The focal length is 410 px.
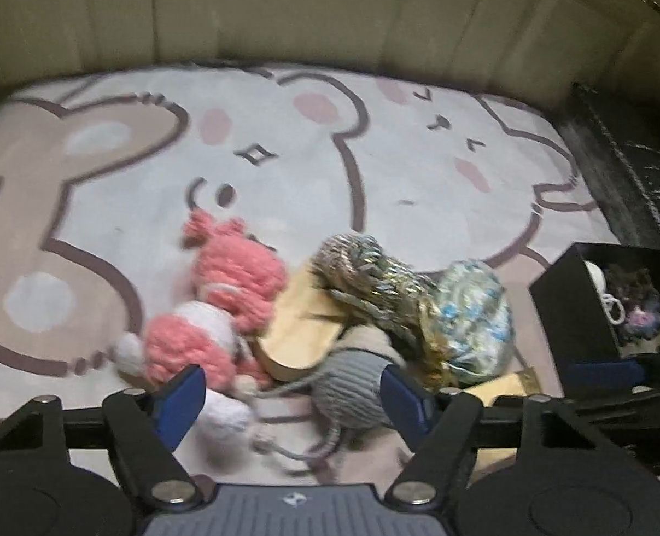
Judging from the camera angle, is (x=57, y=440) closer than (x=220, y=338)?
Yes

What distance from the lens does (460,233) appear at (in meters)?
0.353

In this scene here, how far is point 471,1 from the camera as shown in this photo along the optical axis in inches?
14.77

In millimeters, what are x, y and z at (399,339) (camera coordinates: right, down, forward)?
(44, 44, 252)

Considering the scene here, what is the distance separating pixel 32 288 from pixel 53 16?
29.8cm

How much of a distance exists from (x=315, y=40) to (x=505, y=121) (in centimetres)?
26.0

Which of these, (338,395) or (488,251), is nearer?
(338,395)

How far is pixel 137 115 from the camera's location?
0.345 m

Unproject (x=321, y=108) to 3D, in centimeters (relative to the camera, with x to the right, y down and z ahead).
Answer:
(-0.6, -16.3, 39.5)

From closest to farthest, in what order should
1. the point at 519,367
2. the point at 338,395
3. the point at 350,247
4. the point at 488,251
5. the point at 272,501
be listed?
the point at 272,501, the point at 338,395, the point at 350,247, the point at 519,367, the point at 488,251

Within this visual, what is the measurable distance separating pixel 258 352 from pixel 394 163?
0.233m

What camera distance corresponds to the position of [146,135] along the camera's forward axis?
33.4cm

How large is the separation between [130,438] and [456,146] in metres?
0.426

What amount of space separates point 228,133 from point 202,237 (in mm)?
126

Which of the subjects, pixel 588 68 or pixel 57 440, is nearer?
pixel 57 440

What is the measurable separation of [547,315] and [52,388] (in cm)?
38.4

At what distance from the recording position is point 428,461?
7.1 centimetres

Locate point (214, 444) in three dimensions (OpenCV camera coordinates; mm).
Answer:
(-67, 105, 220)

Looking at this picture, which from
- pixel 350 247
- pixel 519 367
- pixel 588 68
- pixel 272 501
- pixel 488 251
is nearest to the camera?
pixel 272 501

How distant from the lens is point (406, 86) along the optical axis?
0.449 m

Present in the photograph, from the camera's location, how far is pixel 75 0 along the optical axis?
0.954ft

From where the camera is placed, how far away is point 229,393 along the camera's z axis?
223 millimetres

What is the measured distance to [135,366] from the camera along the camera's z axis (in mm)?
216
